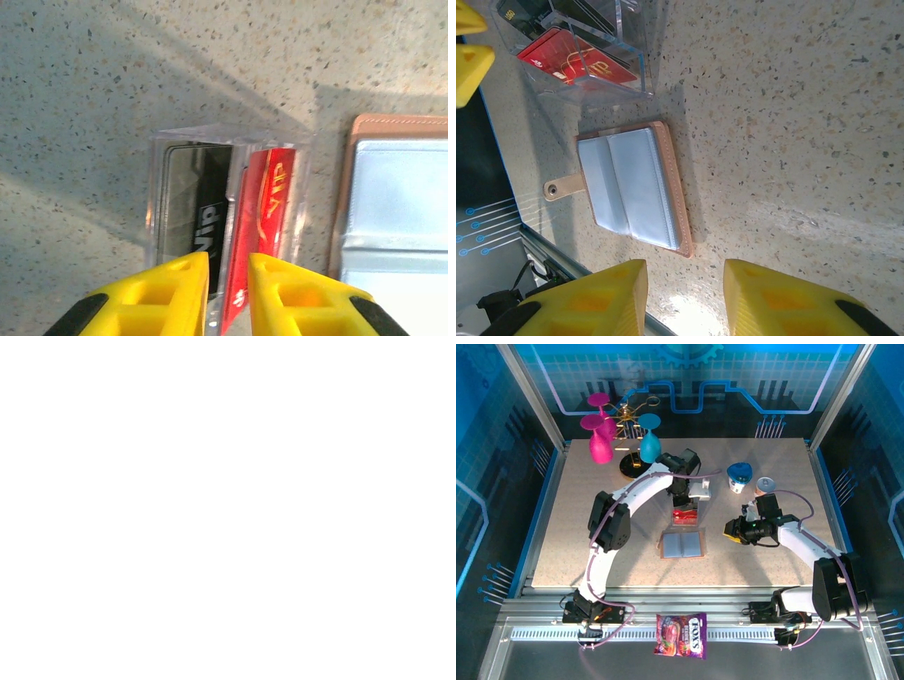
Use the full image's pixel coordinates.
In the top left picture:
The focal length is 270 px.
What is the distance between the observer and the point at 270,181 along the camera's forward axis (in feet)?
0.441

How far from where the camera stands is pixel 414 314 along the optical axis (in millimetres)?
176

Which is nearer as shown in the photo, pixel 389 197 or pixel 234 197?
pixel 234 197

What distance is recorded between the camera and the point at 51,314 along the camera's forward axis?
19.4cm

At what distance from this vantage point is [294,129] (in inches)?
6.32

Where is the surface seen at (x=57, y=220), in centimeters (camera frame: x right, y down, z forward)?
(-10.9, 3.5, 17.7)

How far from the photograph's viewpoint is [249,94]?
157 mm

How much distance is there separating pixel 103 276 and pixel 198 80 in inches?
5.73

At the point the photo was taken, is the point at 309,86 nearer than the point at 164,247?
No

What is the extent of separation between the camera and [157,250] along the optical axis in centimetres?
11.2

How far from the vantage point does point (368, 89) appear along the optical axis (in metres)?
0.155

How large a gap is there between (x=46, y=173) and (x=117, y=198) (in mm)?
48

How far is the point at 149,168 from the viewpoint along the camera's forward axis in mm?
167

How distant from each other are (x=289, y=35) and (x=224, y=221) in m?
0.107

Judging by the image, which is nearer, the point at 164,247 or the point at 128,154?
the point at 164,247

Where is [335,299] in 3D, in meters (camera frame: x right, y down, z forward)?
(0.025, 0.030, 0.061)

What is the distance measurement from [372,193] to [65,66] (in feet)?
0.630
